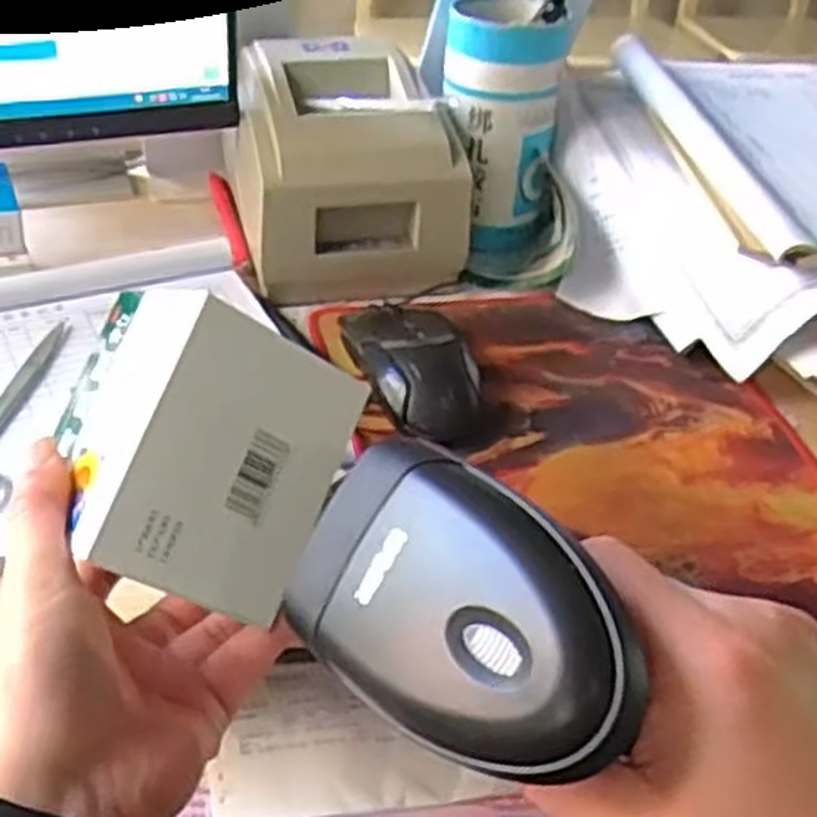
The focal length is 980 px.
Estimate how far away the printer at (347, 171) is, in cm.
62.6
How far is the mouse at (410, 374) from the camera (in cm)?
53.0
